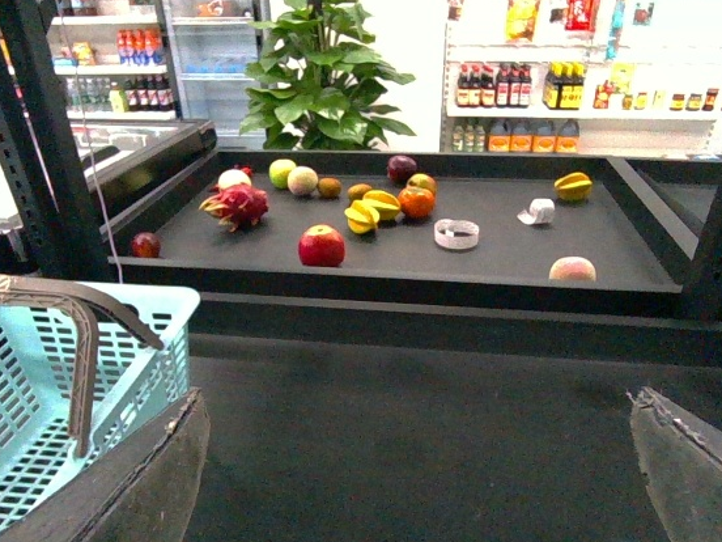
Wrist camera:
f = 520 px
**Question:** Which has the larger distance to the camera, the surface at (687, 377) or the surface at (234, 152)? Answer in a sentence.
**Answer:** Measured from the camera, the farther of the surface at (687, 377) and the surface at (234, 152) is the surface at (234, 152).

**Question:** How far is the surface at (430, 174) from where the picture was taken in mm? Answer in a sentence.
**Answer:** The distance between the lens and the surface at (430, 174) is 1555mm.

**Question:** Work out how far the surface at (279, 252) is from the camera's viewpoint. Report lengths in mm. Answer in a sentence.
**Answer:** The depth of the surface at (279, 252) is 1153mm.

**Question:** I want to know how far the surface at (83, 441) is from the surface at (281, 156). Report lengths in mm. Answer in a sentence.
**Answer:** The segment joining the surface at (83, 441) and the surface at (281, 156) has a length of 1271mm.

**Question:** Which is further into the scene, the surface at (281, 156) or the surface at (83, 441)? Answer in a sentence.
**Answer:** When the surface at (281, 156) and the surface at (83, 441) are compared by camera distance, the farther is the surface at (281, 156).

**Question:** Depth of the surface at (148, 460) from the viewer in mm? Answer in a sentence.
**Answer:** From the lens, the surface at (148, 460) is about 78mm away.

